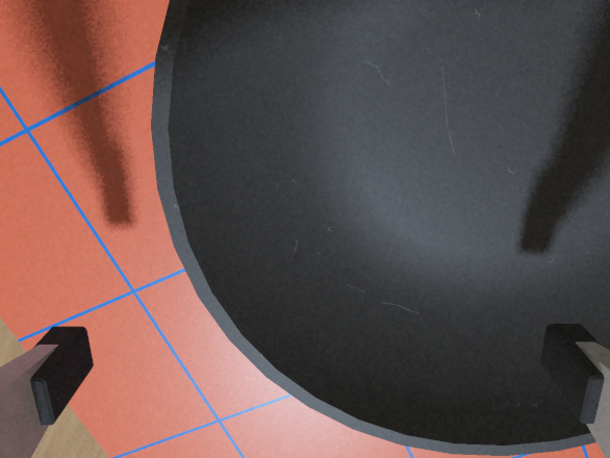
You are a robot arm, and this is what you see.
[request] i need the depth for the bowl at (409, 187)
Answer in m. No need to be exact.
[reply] 0.11
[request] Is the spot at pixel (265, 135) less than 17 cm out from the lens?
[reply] Yes
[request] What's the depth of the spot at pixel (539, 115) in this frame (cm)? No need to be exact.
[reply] 10
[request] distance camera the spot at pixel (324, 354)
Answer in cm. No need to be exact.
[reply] 11
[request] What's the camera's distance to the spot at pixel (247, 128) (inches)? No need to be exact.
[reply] 4
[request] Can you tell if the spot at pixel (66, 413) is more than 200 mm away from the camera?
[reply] No
